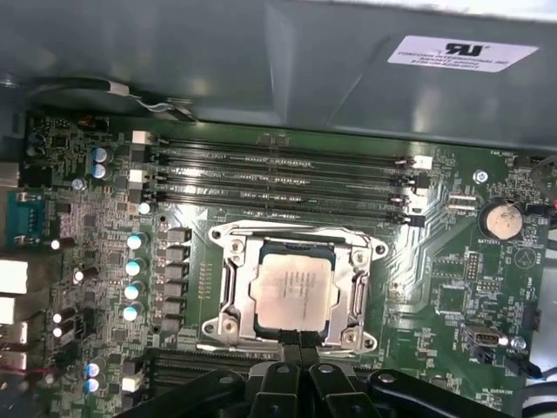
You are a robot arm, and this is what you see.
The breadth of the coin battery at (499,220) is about 2.4 cm.
